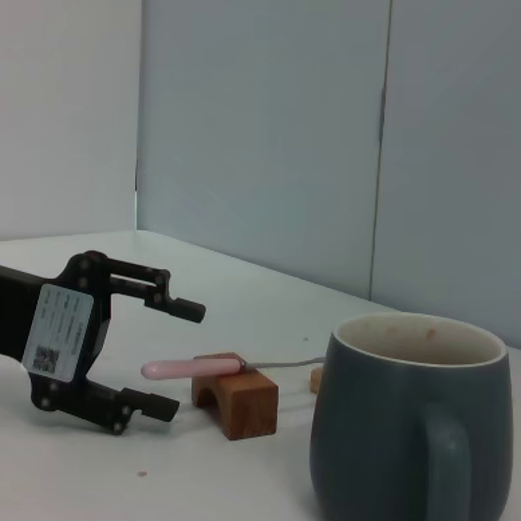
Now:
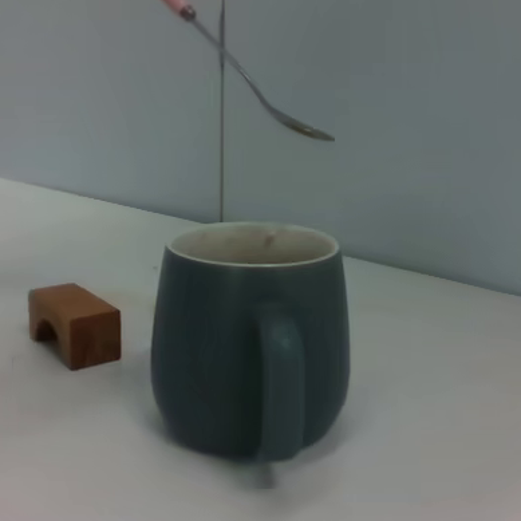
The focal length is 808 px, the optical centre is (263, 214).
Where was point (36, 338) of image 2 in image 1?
[198, 404]
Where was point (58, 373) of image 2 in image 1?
[217, 440]
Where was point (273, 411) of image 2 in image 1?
[436, 516]
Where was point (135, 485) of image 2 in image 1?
out of view
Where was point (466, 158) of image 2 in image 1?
out of view
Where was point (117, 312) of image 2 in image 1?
[275, 388]
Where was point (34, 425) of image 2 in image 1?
[196, 493]
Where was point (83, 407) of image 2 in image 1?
[241, 481]
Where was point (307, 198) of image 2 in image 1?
[462, 281]
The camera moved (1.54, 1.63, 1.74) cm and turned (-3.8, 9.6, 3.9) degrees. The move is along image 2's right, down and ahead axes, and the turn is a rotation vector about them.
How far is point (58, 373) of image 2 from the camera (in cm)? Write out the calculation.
Same point in image 1: (217, 440)
Lens distortion: small
Without the rotation = (217, 440) rotated by (3.8, -9.6, -3.9) degrees = (94, 395)
Parallax in x = 94 - 58 = 36 px
Pixels from centre = 94 - 263 = -169 px
Depth = (focal length · move right - pixels from centre · move ahead) / parallax = (808 · 1.54 - (-169) · 1.74) / 36 = (1244.32 - (-294.06)) / 36 = 1538.38 / 36 = 42.7 cm
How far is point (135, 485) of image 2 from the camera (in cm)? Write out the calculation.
Same point in image 1: out of view, so can't triangulate
Depth ≈ 33.0 cm
